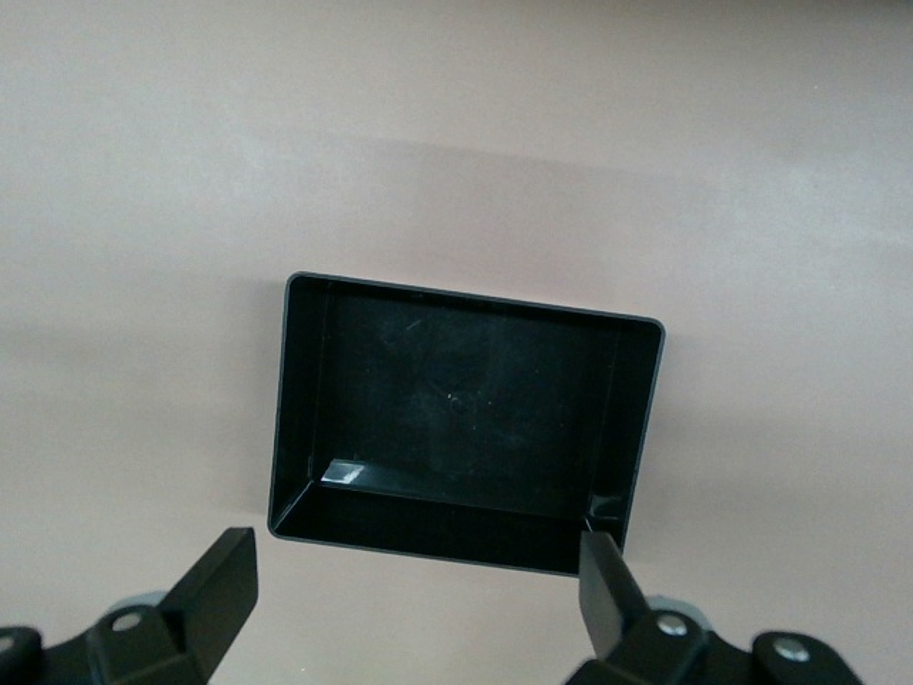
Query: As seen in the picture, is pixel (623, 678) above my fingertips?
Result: No.
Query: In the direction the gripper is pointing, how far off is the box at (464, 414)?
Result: 0.406 metres forward.
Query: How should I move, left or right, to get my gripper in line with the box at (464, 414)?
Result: Easy: right.
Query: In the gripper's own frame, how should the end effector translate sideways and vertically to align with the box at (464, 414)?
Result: It's 0.019 metres right and 0.060 metres down.
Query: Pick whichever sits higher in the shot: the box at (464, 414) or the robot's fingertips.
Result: In the shot, the box at (464, 414) appears higher than the robot's fingertips.
